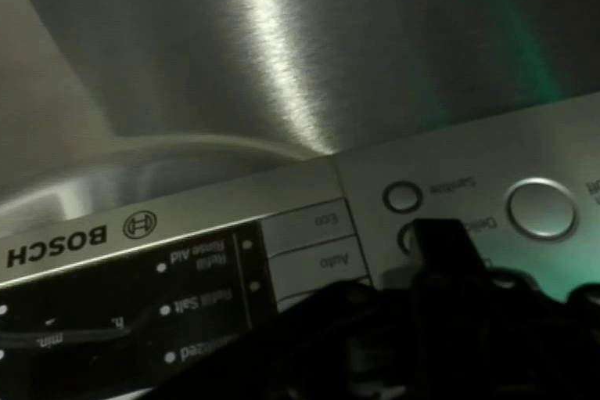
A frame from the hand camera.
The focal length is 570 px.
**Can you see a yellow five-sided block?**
No

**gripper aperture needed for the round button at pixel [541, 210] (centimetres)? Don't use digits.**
Two centimetres

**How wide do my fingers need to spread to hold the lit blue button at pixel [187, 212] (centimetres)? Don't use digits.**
Not found

